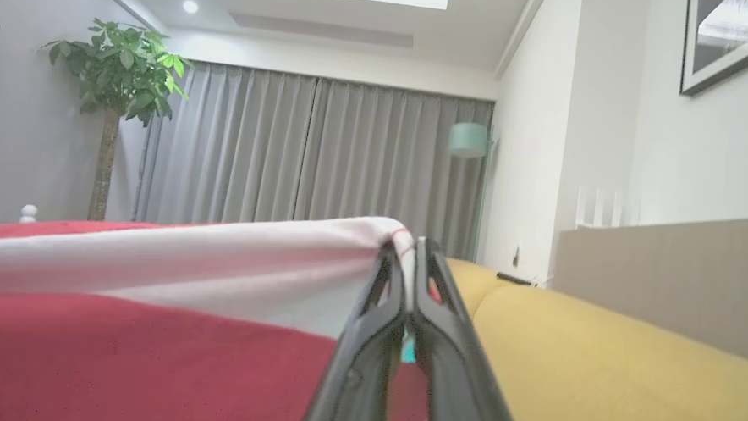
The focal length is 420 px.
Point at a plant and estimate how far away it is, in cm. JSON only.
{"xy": [121, 63], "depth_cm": 269.6}
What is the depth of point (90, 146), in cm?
305.6
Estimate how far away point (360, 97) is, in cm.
367.5
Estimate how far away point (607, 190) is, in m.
1.619
